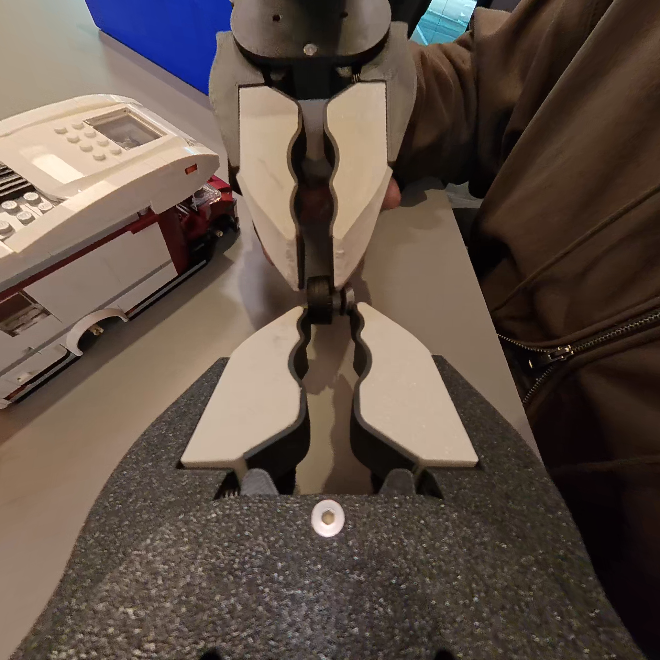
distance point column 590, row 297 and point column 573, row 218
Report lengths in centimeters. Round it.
Straight line: 6 cm.
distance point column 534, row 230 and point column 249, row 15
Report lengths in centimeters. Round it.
Straight line: 24 cm.
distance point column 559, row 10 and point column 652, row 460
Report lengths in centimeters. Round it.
Straight line: 33 cm.
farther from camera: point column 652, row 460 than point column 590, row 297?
No.
